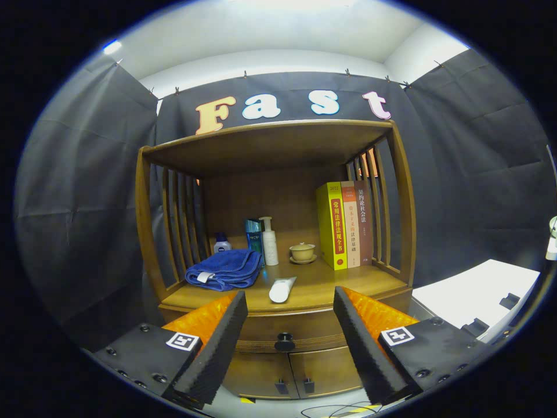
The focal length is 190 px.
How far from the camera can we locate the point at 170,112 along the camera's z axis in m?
0.867

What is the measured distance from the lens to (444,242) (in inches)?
30.72

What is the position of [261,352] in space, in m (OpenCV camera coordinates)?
(-0.041, 0.347, 0.291)

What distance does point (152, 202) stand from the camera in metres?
0.961

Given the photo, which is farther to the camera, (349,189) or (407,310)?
(349,189)

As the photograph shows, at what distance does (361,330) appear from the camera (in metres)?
0.072

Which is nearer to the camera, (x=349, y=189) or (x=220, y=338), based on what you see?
(x=220, y=338)

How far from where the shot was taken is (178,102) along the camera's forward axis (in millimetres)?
867

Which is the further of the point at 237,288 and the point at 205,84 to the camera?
the point at 205,84

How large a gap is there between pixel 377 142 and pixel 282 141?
27.4 centimetres

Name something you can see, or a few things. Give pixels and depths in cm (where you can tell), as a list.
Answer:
- dark round knob [284,342]: 28.3 cm
- wooden cabinet [272,174]: 72.1 cm
- countertop [318,284]: 42.1 cm
- shut drawer [313,331]: 30.2 cm
- white table [484,293]
- saucer [303,262]: 60.8 cm

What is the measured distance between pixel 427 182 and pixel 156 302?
128.1 centimetres

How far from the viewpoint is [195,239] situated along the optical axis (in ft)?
1.955

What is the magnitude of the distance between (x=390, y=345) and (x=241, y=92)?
3.791 ft

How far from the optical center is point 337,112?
81.5cm

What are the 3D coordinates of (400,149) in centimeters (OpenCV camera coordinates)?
(27.7, -16.2, 35.2)

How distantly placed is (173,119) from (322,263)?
1.140 m

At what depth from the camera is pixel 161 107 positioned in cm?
87.5
